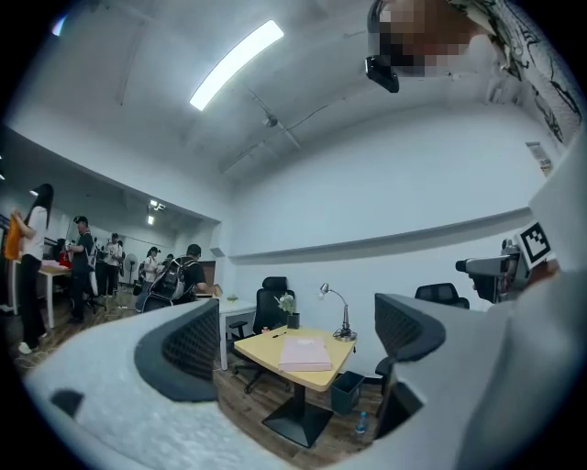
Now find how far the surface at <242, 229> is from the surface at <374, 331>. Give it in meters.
Approx. 2.284 m.
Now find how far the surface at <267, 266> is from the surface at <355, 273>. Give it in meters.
Approx. 1.213 m.
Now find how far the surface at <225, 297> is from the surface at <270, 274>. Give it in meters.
Approx. 0.932 m.
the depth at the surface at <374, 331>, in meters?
Approx. 1.039 m.
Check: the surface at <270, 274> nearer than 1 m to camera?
No.
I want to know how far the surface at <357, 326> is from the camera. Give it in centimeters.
Approx. 114.1 cm.
